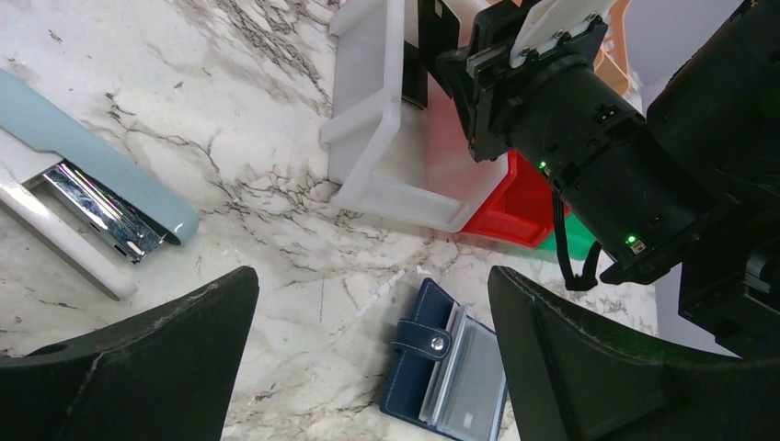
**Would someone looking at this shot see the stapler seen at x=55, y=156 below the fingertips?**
No

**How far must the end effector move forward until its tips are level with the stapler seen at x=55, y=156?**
4.9 cm

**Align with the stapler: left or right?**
Left

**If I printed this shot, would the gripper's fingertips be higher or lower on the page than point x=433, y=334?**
Higher

